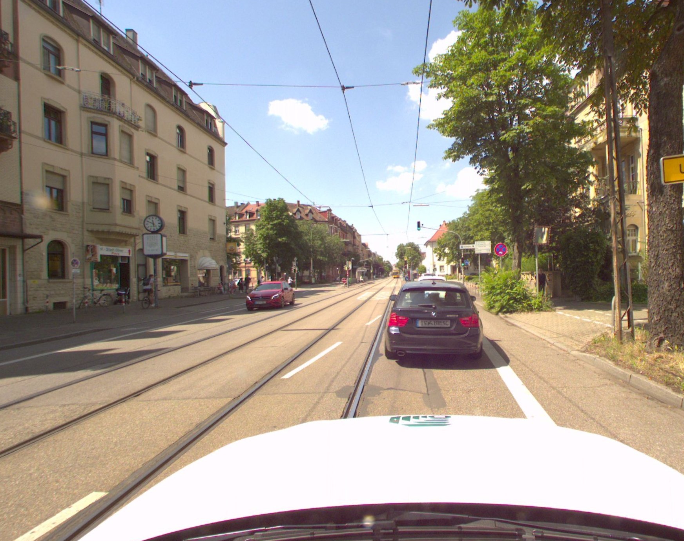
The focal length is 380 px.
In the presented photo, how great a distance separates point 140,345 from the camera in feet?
34.6

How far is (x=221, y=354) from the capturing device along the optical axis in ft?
27.8

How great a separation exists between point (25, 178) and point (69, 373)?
18.1 meters

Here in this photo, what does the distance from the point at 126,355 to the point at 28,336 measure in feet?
22.6

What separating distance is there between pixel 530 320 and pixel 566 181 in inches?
244

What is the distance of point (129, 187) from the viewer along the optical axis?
2669cm

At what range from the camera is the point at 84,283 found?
2442 centimetres

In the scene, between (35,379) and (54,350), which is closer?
(35,379)

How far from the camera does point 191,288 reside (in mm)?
35282

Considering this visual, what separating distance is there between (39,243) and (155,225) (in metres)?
4.89

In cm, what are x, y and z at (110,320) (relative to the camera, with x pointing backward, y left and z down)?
(-1838, 947, 211)

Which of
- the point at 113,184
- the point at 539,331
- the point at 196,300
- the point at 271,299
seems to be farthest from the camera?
the point at 196,300

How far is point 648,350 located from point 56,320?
824 inches

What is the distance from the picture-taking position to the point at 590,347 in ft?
21.4

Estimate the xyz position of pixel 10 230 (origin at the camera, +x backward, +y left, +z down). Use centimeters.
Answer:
(-2062, 1463, -181)

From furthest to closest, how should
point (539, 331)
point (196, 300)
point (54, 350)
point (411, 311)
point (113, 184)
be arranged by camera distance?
1. point (196, 300)
2. point (113, 184)
3. point (54, 350)
4. point (539, 331)
5. point (411, 311)

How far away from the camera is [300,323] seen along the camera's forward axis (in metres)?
13.1

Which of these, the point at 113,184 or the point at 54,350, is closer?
the point at 54,350

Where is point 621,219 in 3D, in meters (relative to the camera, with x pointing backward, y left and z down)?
(-6.36, -5.31, -0.97)

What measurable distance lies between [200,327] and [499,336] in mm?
9856

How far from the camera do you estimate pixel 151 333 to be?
13053 millimetres

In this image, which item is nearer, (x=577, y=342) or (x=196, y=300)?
(x=577, y=342)

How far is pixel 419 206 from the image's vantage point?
38.7 meters
